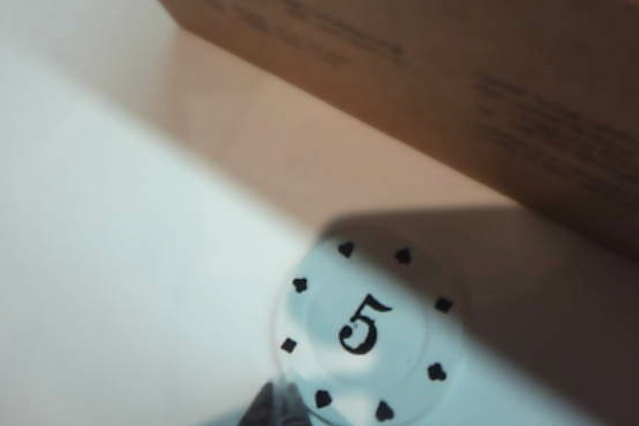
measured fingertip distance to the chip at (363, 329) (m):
0.02
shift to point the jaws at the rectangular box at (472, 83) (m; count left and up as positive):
-0.03, 0.06
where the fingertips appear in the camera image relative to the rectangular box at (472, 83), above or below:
below
